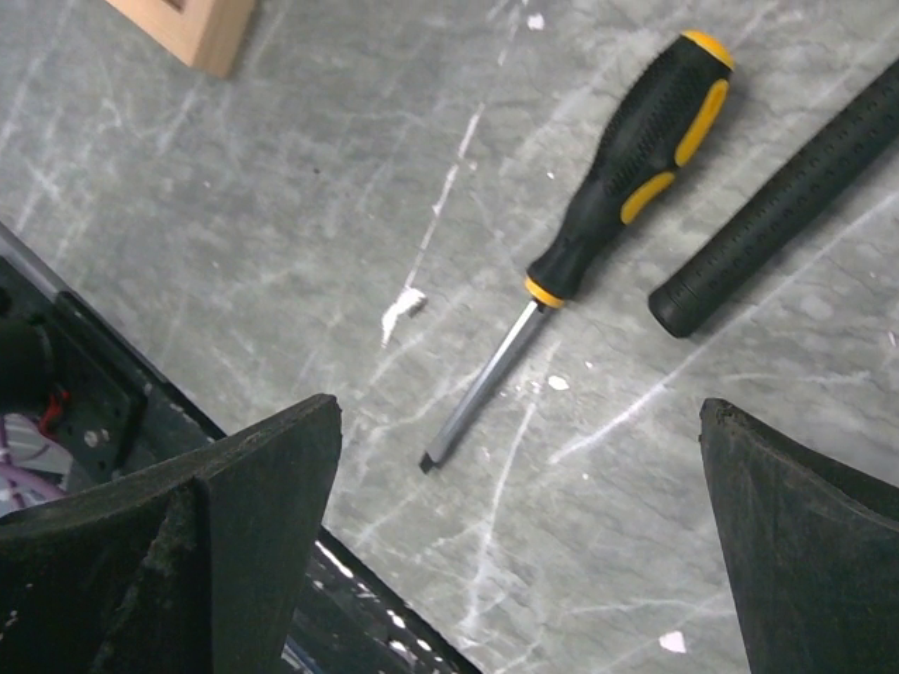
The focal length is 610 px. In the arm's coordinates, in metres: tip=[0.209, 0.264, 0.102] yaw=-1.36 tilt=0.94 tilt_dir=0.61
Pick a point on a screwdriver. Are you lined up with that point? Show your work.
Screwdriver: pixel (668, 110)
Where the gripper would land if it went straight down: (642, 377)
Gap right in the image ~ 0.020 m
Gap up in the image ~ 0.087 m
Image right, in the arm's axes = (cos(yaw), sin(yaw)) = (cos(-1.36), sin(-1.36)) = (0.209, -0.978)
Image up, in the arm's axes = (-sin(yaw), cos(yaw)) = (0.978, 0.209)
Move = gap right * image right + gap up * image up = 0.020 * (0.209, -0.978) + 0.087 * (0.978, 0.209) = (0.089, -0.001) m
New position = tip + move = (0.209, 0.264) + (0.089, -0.001) = (0.298, 0.263) m
Length of the move = sqrt(0.089**2 + (-0.001)**2) = 0.089 m
Lined up (within 0.02 m)? 0.089 >= 0.02, so no
